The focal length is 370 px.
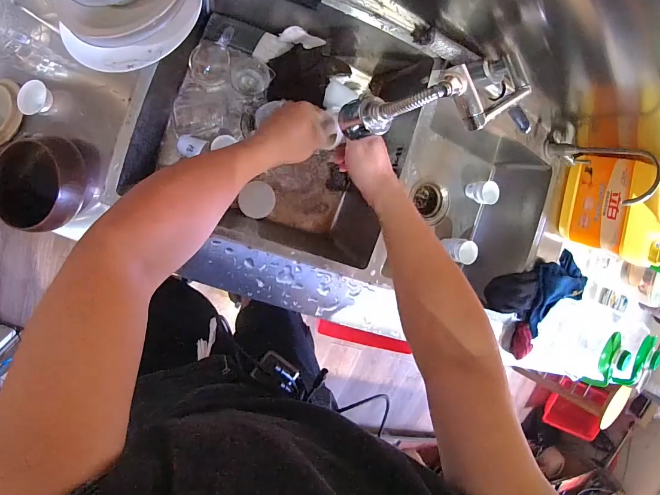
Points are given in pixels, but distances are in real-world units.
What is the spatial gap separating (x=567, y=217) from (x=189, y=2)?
2.750 ft

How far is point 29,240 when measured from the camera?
42.76 inches

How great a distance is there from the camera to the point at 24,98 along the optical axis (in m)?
0.347

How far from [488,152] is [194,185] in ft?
2.512

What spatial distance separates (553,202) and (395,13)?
20.54 inches

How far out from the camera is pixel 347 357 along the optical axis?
1661mm

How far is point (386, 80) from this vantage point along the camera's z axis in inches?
28.27

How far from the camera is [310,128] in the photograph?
46.7cm

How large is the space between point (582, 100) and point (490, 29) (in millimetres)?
358

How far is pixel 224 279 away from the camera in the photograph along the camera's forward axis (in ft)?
1.751

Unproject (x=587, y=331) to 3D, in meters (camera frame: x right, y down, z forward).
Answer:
(0.707, 0.222, 0.804)

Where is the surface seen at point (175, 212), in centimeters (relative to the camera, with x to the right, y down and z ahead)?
(-13.7, -3.1, 30.7)

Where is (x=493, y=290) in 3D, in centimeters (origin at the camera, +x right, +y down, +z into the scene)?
(36.4, 9.3, 75.6)

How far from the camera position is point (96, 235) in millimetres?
254

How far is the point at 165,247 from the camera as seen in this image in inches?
12.16

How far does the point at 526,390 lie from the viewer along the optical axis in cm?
246.7

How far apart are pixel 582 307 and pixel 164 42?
1.098m
